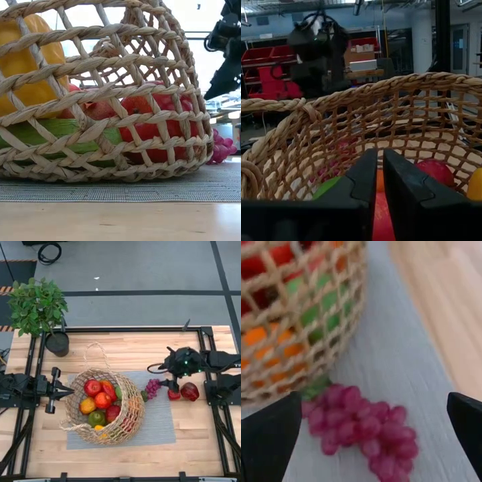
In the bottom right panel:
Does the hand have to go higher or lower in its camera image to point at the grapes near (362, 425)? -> Looks like down.
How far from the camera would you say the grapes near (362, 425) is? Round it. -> Close to 18 cm.
